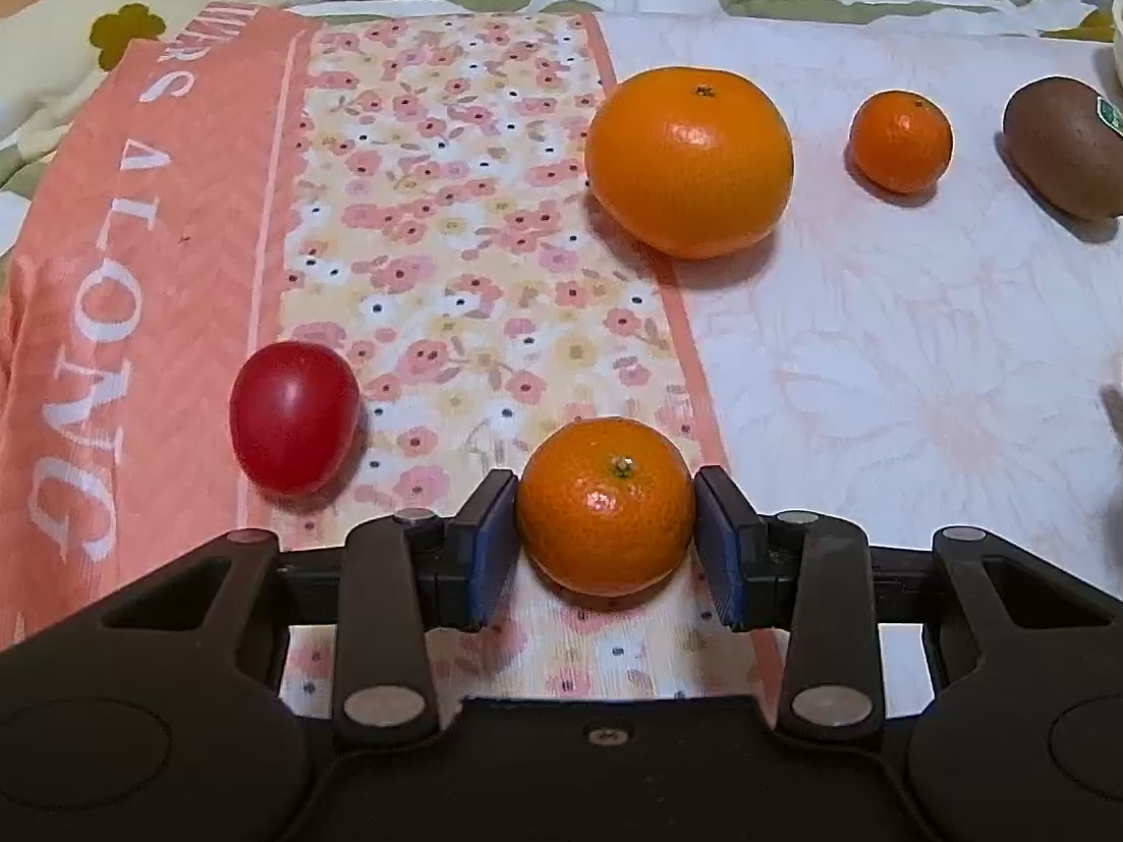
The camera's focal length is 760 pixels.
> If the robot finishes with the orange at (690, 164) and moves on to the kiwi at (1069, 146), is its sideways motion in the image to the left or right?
right
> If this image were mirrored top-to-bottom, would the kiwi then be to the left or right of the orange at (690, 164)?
right
